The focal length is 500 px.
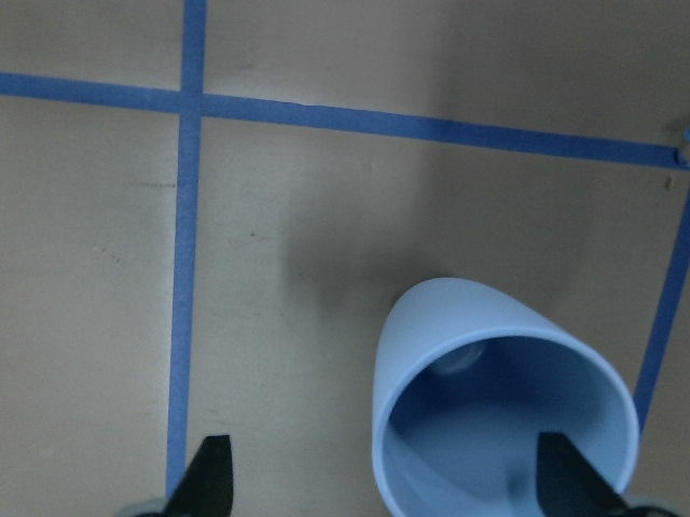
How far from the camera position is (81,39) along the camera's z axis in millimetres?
217

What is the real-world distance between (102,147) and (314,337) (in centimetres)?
13.3

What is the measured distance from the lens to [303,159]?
0.23m

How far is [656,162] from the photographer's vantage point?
0.23m

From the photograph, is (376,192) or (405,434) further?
(376,192)

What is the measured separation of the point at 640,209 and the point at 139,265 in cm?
24.0

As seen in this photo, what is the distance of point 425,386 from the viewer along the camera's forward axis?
0.25 m

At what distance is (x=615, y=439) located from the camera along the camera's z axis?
0.505 ft

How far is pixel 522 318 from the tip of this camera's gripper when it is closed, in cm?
5.9

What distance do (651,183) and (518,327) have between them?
132mm

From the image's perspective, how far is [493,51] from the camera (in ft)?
0.72

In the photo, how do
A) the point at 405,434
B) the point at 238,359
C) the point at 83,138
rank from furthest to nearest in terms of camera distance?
the point at 238,359 > the point at 83,138 > the point at 405,434

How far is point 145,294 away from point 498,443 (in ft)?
0.58

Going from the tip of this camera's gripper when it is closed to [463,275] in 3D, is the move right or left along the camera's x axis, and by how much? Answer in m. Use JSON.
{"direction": "right", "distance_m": 0.043}

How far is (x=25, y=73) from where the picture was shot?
220 mm

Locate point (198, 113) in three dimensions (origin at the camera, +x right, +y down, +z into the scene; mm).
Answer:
(-68, -65, 224)

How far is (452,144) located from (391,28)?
5.7 cm

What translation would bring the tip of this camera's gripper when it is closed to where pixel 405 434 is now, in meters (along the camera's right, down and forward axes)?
(0.011, 0.015, 0.045)

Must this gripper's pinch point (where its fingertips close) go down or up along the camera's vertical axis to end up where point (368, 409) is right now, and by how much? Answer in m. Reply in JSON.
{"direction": "down", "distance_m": 0.021}

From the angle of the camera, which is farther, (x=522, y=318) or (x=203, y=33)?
(x=203, y=33)

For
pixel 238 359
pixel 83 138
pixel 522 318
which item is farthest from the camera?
pixel 238 359

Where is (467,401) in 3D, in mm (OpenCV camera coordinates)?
(56, 68, 237)

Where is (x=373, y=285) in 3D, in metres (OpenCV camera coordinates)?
(0.012, 0.014, 0.243)

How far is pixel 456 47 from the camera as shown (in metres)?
0.22

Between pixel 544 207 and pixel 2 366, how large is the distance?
281 millimetres

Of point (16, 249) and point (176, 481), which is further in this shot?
point (176, 481)

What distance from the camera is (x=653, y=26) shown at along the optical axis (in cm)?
21.6
